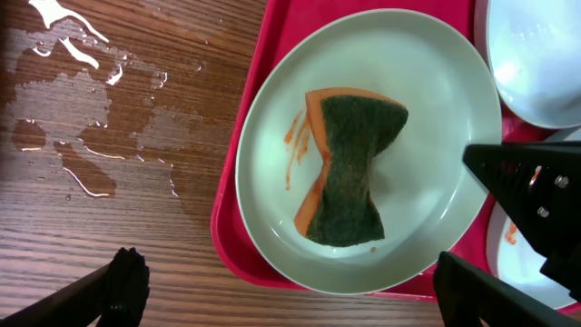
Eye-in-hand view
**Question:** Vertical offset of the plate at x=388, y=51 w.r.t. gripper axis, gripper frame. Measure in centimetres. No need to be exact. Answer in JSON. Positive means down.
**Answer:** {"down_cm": -5}

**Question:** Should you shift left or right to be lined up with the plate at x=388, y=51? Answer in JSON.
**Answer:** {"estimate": "right"}

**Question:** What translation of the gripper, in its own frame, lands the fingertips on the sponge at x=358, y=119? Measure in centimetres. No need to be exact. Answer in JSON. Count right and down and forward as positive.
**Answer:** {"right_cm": 4, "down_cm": -3, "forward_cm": 8}

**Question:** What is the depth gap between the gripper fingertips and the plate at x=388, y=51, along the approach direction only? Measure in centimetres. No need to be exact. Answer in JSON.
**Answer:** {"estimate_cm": 13}

